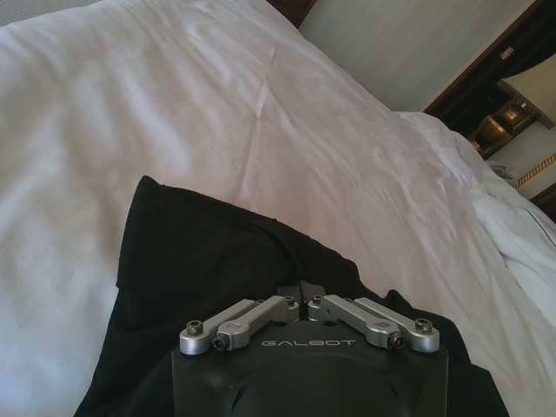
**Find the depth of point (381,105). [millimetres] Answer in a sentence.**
Point (381,105) is at a depth of 1421 millimetres.

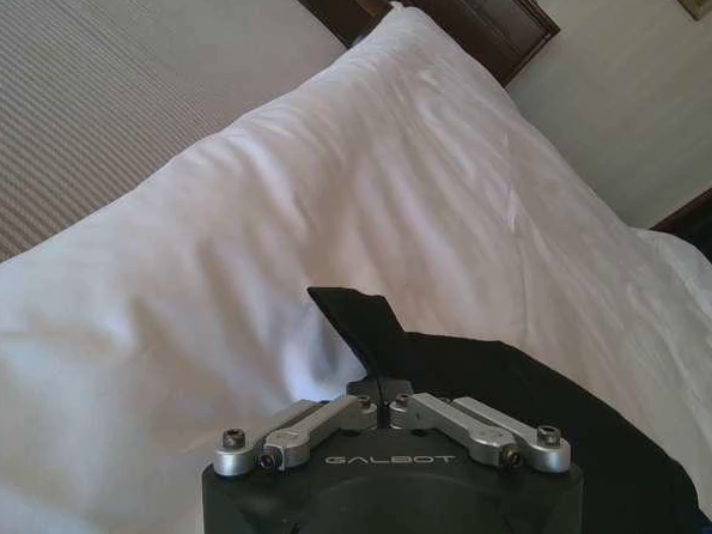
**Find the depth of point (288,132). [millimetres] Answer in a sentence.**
Point (288,132) is at a depth of 402 millimetres.

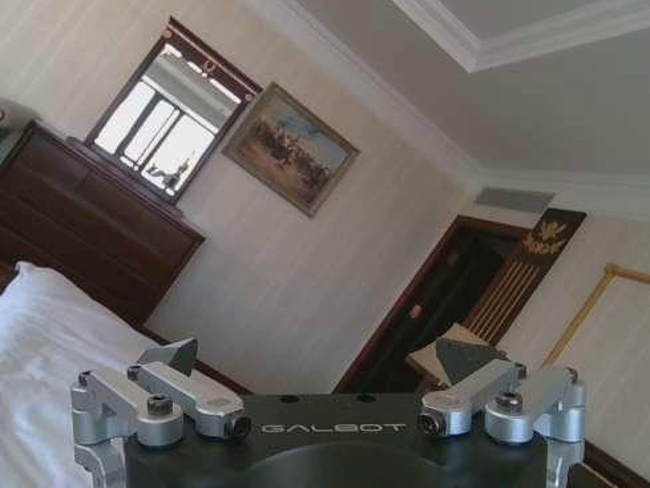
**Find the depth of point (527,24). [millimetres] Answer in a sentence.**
Point (527,24) is at a depth of 2499 millimetres.

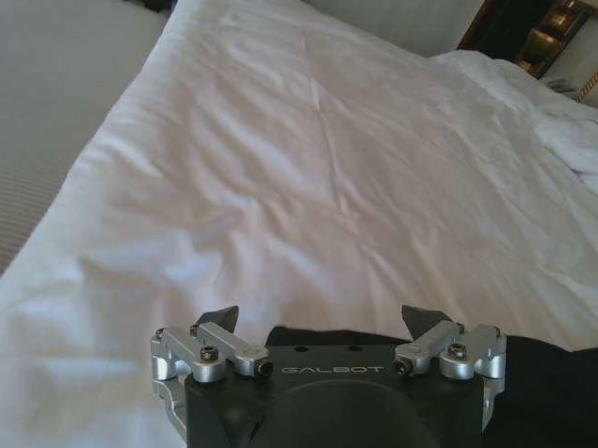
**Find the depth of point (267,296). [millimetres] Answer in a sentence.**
Point (267,296) is at a depth of 327 millimetres.

